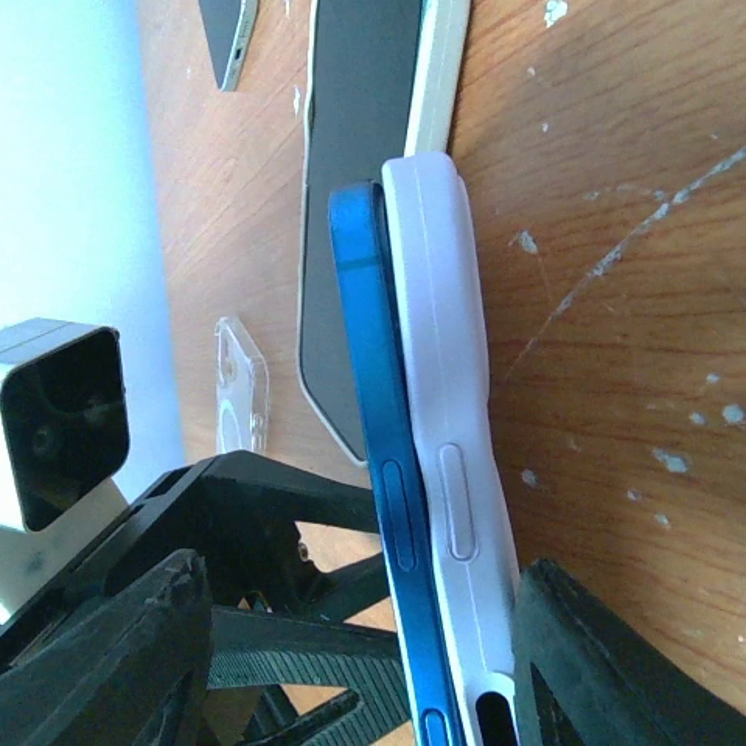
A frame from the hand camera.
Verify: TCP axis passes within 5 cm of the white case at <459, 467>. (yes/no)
yes
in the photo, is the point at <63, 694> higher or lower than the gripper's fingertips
lower
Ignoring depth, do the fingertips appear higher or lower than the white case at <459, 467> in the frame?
lower
